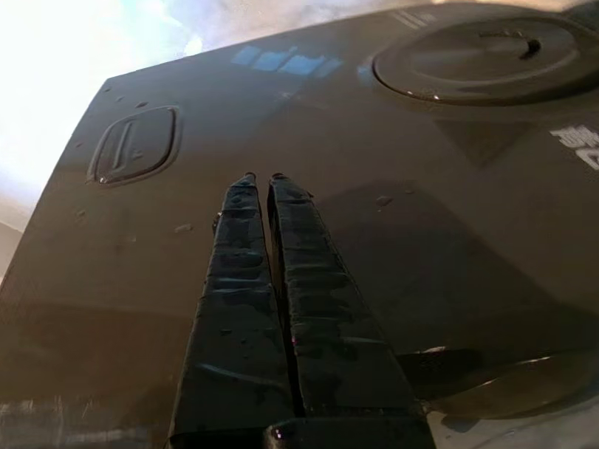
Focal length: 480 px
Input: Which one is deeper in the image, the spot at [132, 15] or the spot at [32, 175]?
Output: The spot at [32, 175].
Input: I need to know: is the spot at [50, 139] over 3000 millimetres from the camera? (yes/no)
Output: No.
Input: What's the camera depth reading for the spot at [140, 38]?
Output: 660 millimetres.
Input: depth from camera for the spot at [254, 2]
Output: 661 millimetres.
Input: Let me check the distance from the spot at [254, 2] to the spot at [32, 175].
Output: 841 millimetres.
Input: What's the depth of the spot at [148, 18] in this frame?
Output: 646 millimetres.
